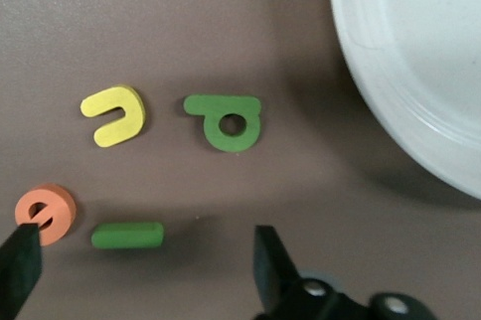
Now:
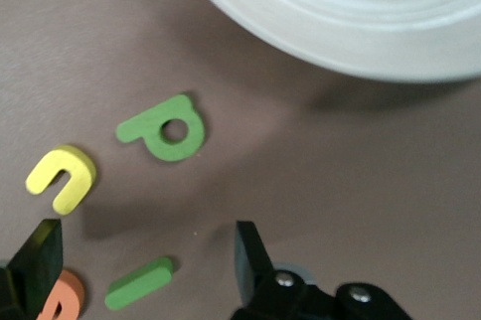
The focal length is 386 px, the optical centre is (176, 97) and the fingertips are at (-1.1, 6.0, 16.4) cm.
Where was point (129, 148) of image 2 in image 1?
[185, 119]
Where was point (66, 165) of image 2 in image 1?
[125, 105]
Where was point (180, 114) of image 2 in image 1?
[246, 114]
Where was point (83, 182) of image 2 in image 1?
[133, 127]
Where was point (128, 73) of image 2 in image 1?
[219, 55]
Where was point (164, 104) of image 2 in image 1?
[238, 99]
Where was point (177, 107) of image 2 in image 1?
[247, 107]
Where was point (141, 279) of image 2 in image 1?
[133, 233]
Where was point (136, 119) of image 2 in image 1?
[207, 98]
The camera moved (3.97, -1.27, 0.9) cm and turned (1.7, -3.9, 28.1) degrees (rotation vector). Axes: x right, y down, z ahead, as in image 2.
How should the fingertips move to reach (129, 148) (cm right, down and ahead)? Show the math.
In image 1: (185, 119)
Lens distortion: small
With the camera's turn undone = (185, 119) rotated by (-1.7, 3.9, -28.1) degrees = (223, 117)
Disparity in x = 223 - 129 = 94 px
Pixels from centre = 223 - 176 = 47 px
Depth = (focal length * move right - pixels from centre * move ahead) / disparity = (386 * 3.97 - 47 * 0.9) / 94 = (1532.42 - 42.3) / 94 = 1490.12 / 94 = 15.9 cm
Right of the camera = (x - centre x) * depth / focal length = (129 - 176) * 15.9 / 386 = -1.9 cm
Down from the camera = (y - centre y) * depth / focal length = (148 - 97) * 15.9 / 386 = 2.1 cm
Offset = (right, down, depth) - fingertips = (-1.9, 2.1, 15.9) - (-1.1, 6.0, 16.4) = (-0.8, -3.9, -0.5) cm
Between the fingers? no
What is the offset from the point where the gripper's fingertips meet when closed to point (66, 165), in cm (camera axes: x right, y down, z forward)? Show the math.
In image 1: (125, 105)
Lens distortion: small
With the camera's turn undone = (125, 105) rotated by (-1.7, 3.9, -28.1) degrees = (163, 133)
Disparity in x = 163 - 66 = 97 px
Pixels from centre = 163 - 176 = -13 px
Depth = (focal length * move right - pixels from centre * move ahead) / disparity = (386 * 3.97 - (-13) * 0.9) / 97 = (1532.42 - (-11.7)) / 97 = 1544.12 / 97 = 15.9 cm
Right of the camera = (x - centre x) * depth / focal length = (66 - 176) * 15.9 / 386 = -4.5 cm
Down from the camera = (y - centre y) * depth / focal length = (165 - 97) * 15.9 / 386 = 2.8 cm
Offset = (right, down, depth) - fingertips = (-4.5, 2.8, 15.9) - (-1.1, 6.0, 16.4) = (-3.4, -3.2, -0.5) cm
Between the fingers? no
